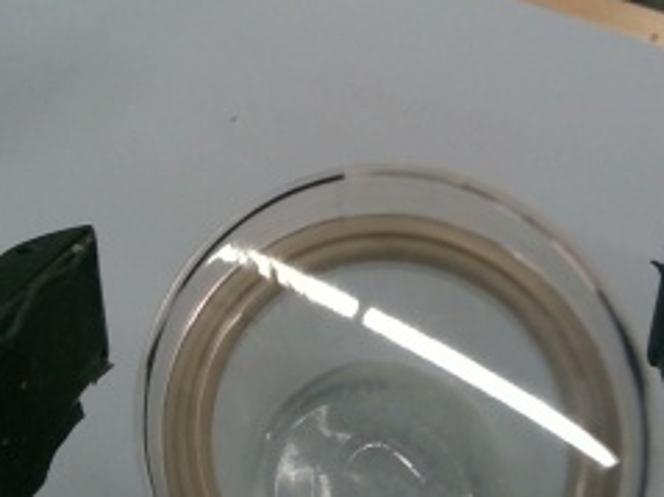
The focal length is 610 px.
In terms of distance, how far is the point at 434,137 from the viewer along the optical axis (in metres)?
0.248

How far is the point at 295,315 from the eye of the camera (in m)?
0.212

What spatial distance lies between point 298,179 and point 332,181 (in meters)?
0.013

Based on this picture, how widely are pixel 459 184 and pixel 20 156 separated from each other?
18.4 centimetres

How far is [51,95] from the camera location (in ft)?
0.884

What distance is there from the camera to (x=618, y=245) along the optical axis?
21.9 cm

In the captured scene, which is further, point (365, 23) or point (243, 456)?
point (365, 23)

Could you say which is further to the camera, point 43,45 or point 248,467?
point 43,45

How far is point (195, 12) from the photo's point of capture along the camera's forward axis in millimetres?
293

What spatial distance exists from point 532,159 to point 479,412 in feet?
0.341

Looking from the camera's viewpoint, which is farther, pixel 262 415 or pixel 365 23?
pixel 365 23

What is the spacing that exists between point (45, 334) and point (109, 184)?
0.181 meters

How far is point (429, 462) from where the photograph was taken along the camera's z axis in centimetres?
18.6

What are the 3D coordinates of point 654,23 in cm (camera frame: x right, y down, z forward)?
(16.2, -11.3, 29.7)

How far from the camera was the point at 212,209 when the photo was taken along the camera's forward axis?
0.235 metres

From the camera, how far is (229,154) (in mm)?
249

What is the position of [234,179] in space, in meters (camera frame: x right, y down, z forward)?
(-0.039, -0.028, 0.242)

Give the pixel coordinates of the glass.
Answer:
[395, 365]
